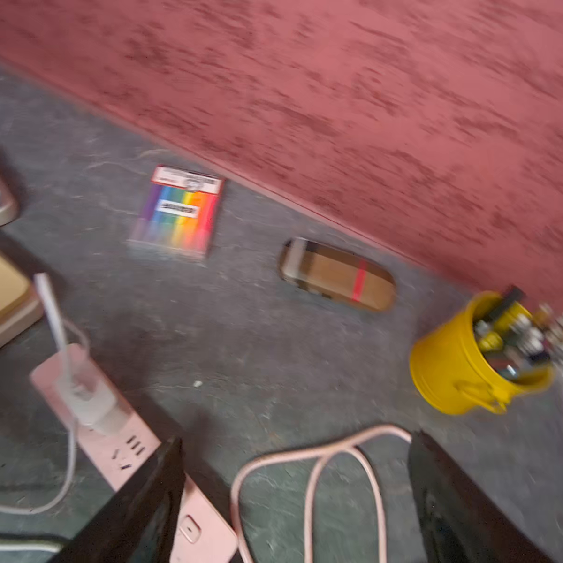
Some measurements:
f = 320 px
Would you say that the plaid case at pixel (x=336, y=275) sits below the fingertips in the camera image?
no

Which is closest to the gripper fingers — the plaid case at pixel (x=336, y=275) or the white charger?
white charger

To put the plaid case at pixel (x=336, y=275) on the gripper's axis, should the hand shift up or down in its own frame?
down

